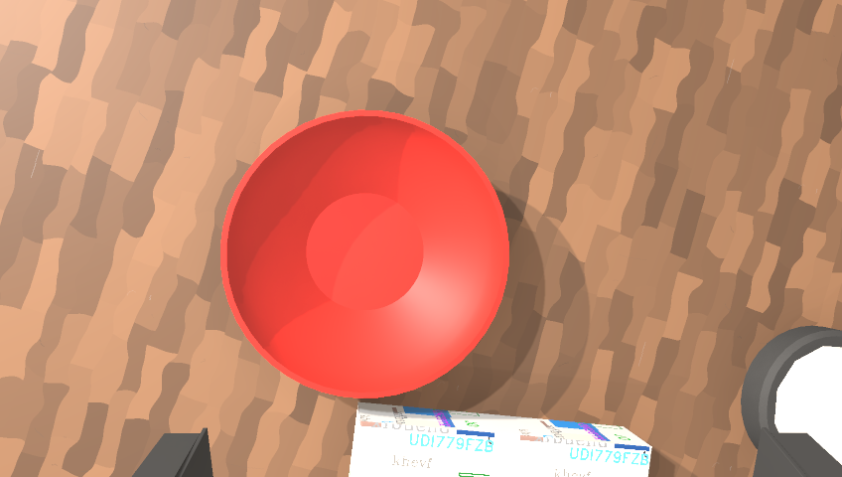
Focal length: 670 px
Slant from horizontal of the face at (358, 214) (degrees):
0
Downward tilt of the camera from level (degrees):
83
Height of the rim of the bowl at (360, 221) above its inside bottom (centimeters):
3.5
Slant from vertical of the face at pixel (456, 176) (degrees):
43
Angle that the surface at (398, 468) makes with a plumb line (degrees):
90
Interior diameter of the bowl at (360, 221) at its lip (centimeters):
13.8
